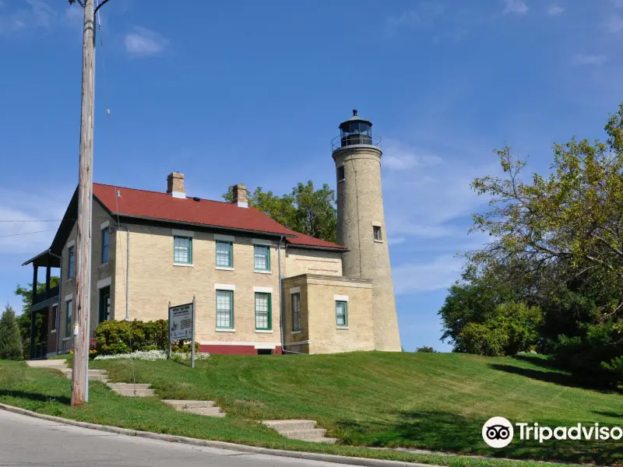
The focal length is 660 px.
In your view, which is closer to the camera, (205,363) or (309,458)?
(309,458)

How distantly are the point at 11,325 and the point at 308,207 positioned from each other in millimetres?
26510

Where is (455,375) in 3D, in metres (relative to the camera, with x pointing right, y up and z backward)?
(6.52, -6.42, -29.98)

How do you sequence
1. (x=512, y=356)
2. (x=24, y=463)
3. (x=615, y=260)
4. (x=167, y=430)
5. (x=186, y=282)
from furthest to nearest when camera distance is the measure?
(x=512, y=356) > (x=186, y=282) > (x=615, y=260) > (x=167, y=430) > (x=24, y=463)

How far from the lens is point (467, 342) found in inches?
1754

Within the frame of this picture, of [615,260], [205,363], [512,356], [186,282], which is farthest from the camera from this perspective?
[512,356]

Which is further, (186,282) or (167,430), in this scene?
(186,282)

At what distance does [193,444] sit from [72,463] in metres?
3.23

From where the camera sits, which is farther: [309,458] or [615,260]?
[615,260]

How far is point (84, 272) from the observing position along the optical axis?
16.6 m

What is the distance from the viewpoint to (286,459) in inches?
434

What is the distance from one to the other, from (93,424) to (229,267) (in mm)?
20137

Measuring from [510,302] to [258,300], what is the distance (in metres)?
14.9

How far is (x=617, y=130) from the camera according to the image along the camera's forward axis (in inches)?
631

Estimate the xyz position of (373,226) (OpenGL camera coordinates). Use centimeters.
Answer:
(389, 46, -4172)

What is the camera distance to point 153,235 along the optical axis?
1237 inches

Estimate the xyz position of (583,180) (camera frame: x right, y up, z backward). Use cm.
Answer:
(655, 127, -1602)

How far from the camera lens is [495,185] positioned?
1750cm

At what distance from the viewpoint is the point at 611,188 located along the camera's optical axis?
1499 centimetres

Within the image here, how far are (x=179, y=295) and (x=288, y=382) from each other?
1050 cm

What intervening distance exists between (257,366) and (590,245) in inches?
556

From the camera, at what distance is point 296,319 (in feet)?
114

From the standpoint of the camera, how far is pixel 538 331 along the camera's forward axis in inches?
1681
